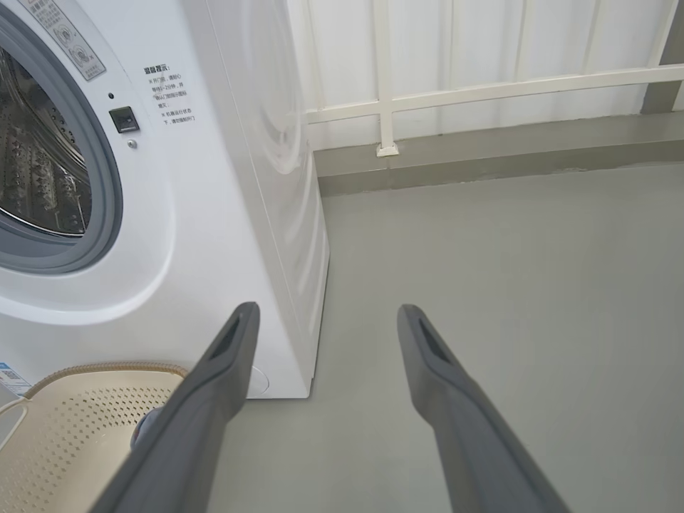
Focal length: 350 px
Operator: In this photo, does the spot at pixel column 333, row 39 lie less than 77 centimetres from the point the shot was taken from? Return a boolean.
Robot: False
Operator: how far is the spot at pixel column 333, row 39 from the spot at pixel column 449, row 187 in real life
Robot: 54.0 centimetres.
Operator: what depth is the spot at pixel column 543, row 446 at
Robot: 46.1 centimetres.
Operator: Camera-to-spot at pixel column 564, row 143 range?
Robot: 102.3 centimetres.
Operator: From the camera, how far is the spot at pixel column 449, row 187?
Robot: 105.9 centimetres.
Operator: Pick the farther one: the spot at pixel column 5, row 492 or the spot at pixel column 397, row 184.
Robot: The spot at pixel column 397, row 184.
Operator: I'd like the distance from the camera to the spot at pixel column 546, row 345.
Robot: 58.4 centimetres.
Operator: Estimate the true distance between the spot at pixel column 546, row 345 and the spot at pixel column 5, row 492.
Robot: 79.6 centimetres.
